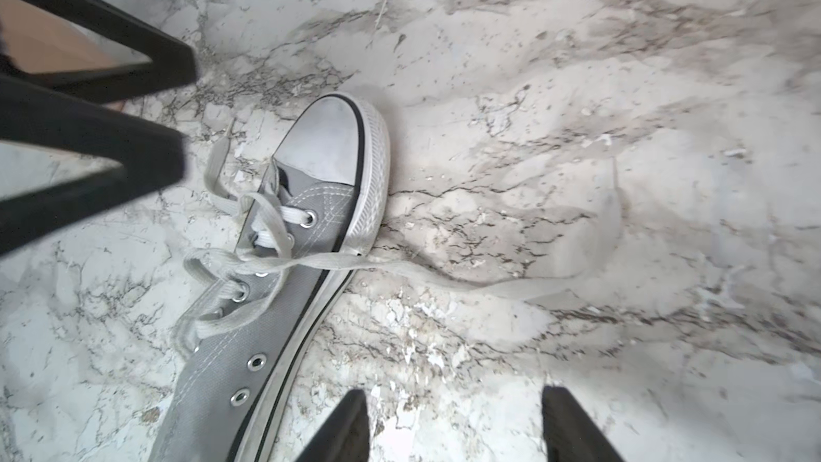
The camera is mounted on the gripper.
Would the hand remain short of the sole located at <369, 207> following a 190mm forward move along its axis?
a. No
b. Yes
a
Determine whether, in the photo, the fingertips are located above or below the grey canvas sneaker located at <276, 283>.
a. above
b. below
b
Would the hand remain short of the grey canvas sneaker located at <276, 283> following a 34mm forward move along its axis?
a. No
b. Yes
b
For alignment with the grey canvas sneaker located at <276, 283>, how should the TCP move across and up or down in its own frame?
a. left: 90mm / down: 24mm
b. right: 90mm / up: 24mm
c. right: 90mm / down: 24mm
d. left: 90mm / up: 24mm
a
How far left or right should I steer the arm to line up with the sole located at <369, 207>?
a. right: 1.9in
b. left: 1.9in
b
